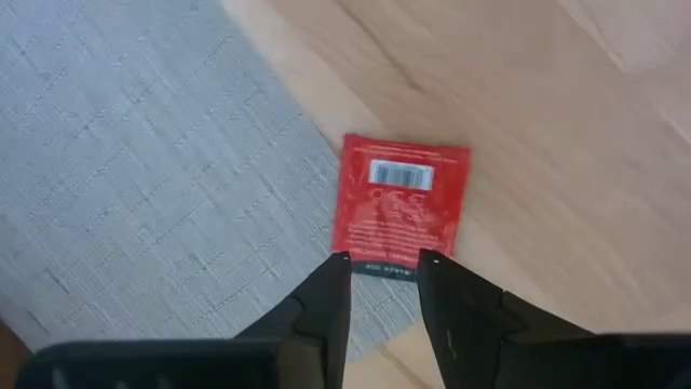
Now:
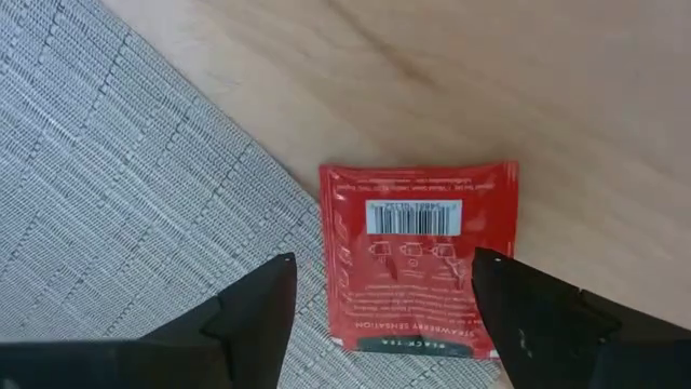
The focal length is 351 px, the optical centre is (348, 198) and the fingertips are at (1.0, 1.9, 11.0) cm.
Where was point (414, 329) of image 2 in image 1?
[389, 256]
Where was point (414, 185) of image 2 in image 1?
[404, 153]
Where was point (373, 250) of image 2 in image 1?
[371, 194]
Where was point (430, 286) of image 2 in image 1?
[404, 225]
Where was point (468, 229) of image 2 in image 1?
[434, 187]
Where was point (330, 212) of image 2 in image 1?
[347, 166]
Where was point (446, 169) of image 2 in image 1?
[426, 146]
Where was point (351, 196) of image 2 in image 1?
[362, 155]
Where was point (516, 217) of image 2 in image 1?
[466, 185]
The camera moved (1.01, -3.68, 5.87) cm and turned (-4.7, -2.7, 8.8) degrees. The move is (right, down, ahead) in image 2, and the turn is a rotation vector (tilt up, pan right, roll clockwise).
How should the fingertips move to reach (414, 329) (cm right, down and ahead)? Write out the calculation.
Same point in image 1: (389, 256)
Lens distortion: small
With the camera's turn undone = (389, 256) rotated by (4.7, 2.7, -8.8) degrees = (412, 219)
Disparity in y = 219 - 329 = -110 px
Pixels from centre = 219 - 198 = 21 px
Depth = (focal length * move down - pixels from centre * move ahead) / disparity = (351 * (-3.68) - 21 * 5.87) / (-110) = (-1291.68 - 123.27) / (-110) = -1414.95 / (-110) = 12.9 cm
Right of the camera = (x - centre x) * depth / focal length = (414 - 348) * 12.9 / 351 = 2.4 cm
Down from the camera = (y - centre y) * depth / focal length = (329 - 198) * 12.9 / 351 = 4.8 cm
Offset = (right, down, depth) - fingertips = (2.4, 4.8, 12.9) - (1.0, 1.9, 11.0) = (1.4, 2.9, 1.9) cm
Would the fingertips close on that exact spot? no
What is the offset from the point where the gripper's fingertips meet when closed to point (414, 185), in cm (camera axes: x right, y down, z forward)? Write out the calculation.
Same point in image 1: (404, 153)
Lens distortion: small
With the camera's turn undone = (404, 153) rotated by (4.7, 2.7, -8.8) degrees = (412, 113)
Disparity in y = 113 - 185 = -72 px
Pixels from centre = 113 - 198 = -85 px
Depth = (focal length * move down - pixels from centre * move ahead) / disparity = (351 * (-3.68) - (-85) * 5.87) / (-72) = (-1291.68 - (-498.95)) / (-72) = -792.73 / (-72) = 11.0 cm
Right of the camera = (x - centre x) * depth / focal length = (414 - 348) * 11.0 / 351 = 2.1 cm
Down from the camera = (y - centre y) * depth / focal length = (185 - 198) * 11.0 / 351 = -0.4 cm
Offset = (right, down, depth) - fingertips = (2.1, -0.4, 11.0) - (1.0, 1.9, 11.0) = (1.1, -2.3, 0.0) cm
Would the fingertips close on that exact spot? no
